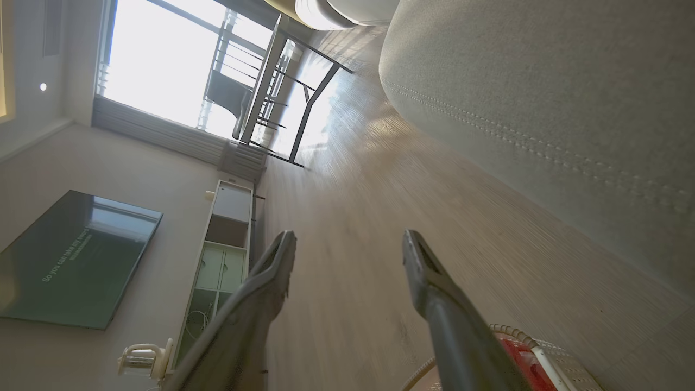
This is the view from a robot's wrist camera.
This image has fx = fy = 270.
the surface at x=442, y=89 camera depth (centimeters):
28.0
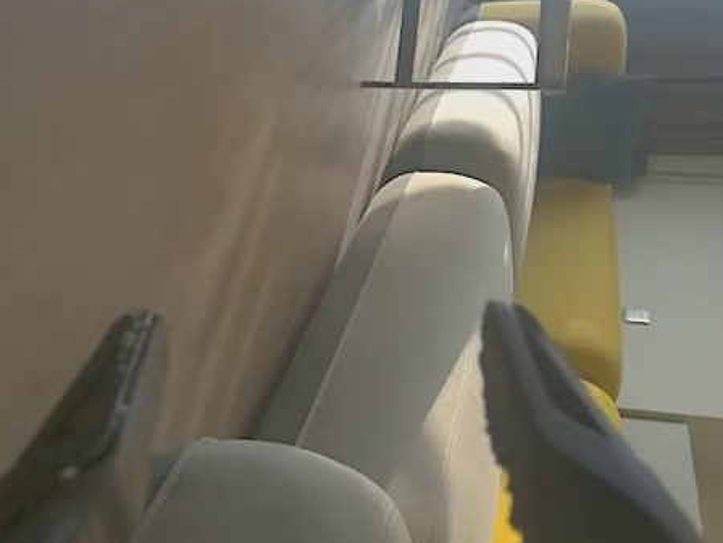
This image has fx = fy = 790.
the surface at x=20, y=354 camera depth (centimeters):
72.1
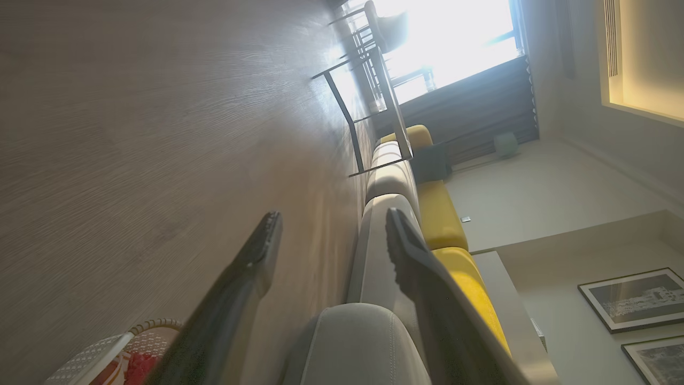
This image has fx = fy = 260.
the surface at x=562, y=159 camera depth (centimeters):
302.7
